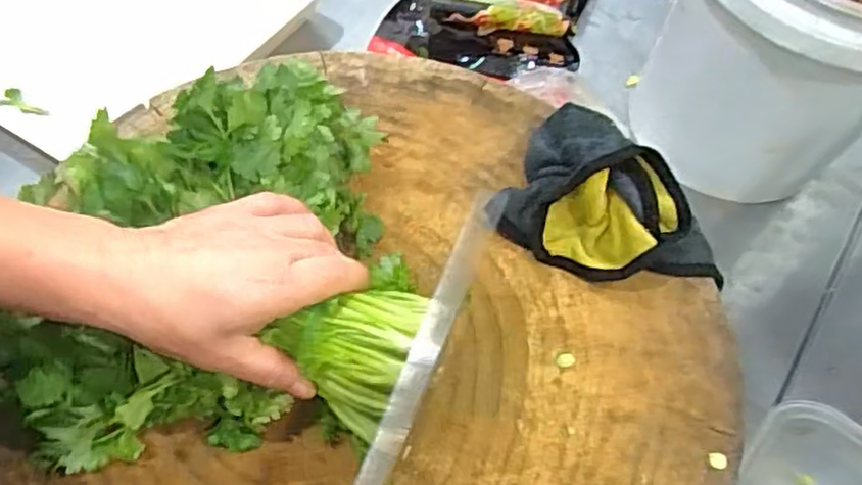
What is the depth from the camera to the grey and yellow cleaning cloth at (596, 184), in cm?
43.3
